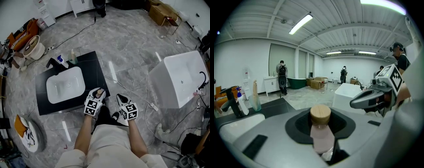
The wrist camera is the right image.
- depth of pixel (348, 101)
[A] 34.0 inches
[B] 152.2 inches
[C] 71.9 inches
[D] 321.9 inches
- A
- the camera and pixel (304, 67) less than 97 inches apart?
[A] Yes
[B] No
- B
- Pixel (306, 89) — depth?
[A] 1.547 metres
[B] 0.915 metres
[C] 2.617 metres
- C
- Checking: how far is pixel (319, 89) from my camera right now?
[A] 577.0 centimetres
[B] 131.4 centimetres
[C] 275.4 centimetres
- C
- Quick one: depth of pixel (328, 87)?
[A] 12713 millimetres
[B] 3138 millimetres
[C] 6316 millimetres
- B
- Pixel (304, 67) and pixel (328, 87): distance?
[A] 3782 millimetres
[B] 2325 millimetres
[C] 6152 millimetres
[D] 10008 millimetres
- B
